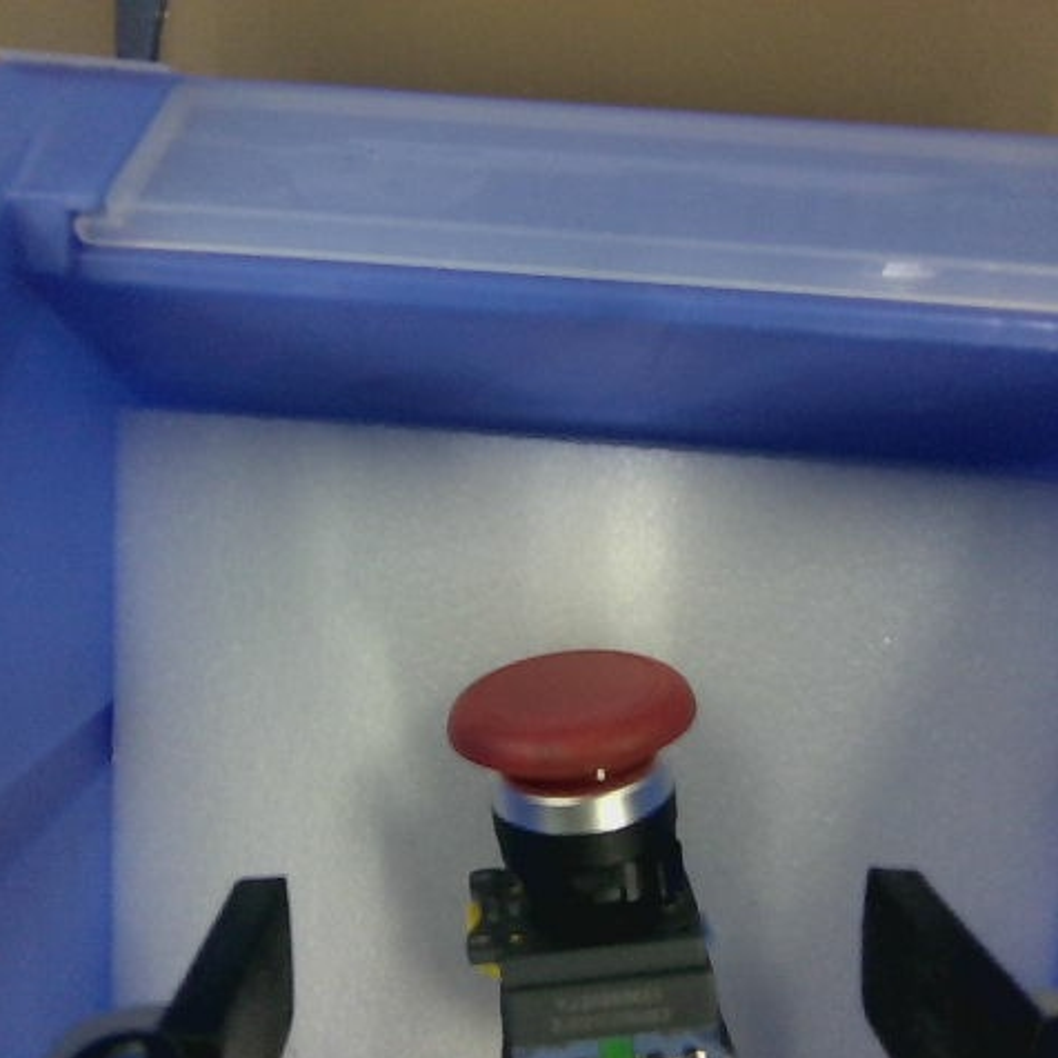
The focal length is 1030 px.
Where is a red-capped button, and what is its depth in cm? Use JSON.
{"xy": [563, 721], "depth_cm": 15.9}
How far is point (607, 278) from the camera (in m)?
0.136
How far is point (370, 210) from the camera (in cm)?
14.0
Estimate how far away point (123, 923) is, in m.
0.193
